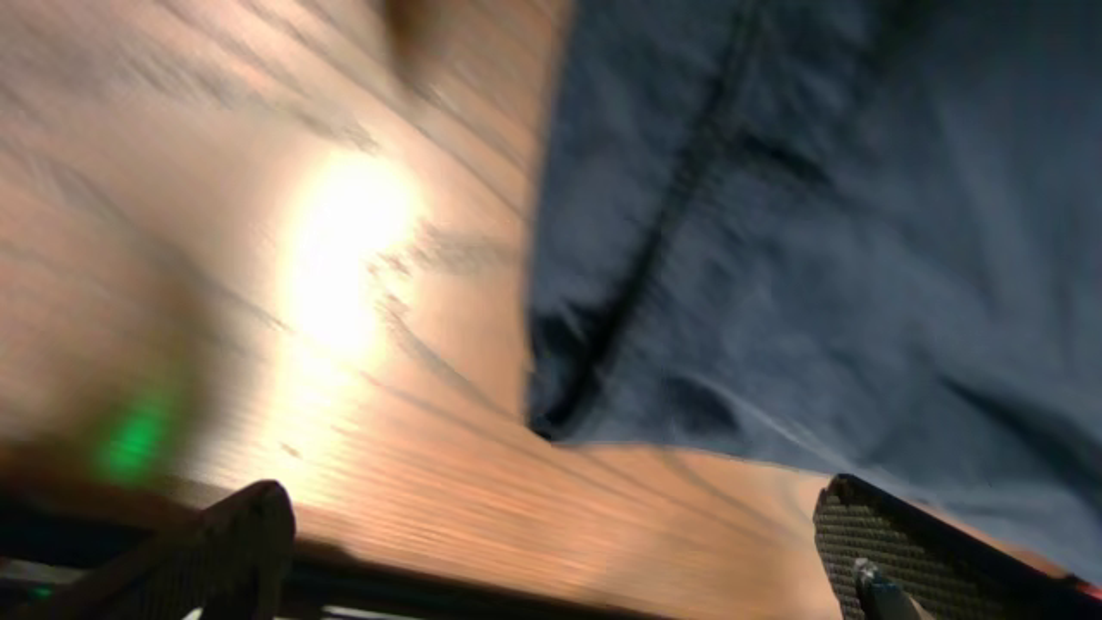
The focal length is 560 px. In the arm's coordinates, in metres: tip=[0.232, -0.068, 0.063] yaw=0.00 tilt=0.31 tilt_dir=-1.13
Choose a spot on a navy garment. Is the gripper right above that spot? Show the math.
Navy garment: at (817, 291)
Going straight down, the gripper lands at: (515, 245)
Offset right in the picture ≈ 0.096 m
Offset up in the picture ≈ -0.025 m
Picture right, in the arm's axes = (cos(yaw), sin(yaw)) = (cos(0.00), sin(0.00)) = (1.000, 0.000)
Picture up, in the arm's axes = (-sin(yaw), cos(yaw)) = (0.000, 1.000)
Move = offset right × picture right + offset up × picture up = 0.096 × (1.000, 0.000) + (-0.025) × (0.000, 1.000) = (0.096, -0.025) m
Goal = tip + move = (0.232, -0.068) + (0.096, -0.025) = (0.328, -0.093) m
Distance to move = √(0.096² + (-0.025)²) = 0.099 m
Lined up (within 0.02 m)? 0.099 ≥ 0.02, so no
